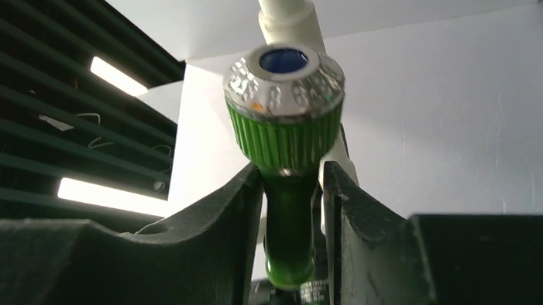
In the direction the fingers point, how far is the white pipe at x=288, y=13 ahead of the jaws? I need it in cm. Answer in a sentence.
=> That'd be 8.7 cm.
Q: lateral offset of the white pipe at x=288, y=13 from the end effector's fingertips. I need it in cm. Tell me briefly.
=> Around 0.3 cm to the left.
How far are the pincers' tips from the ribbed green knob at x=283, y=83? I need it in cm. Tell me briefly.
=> Close to 6.2 cm.
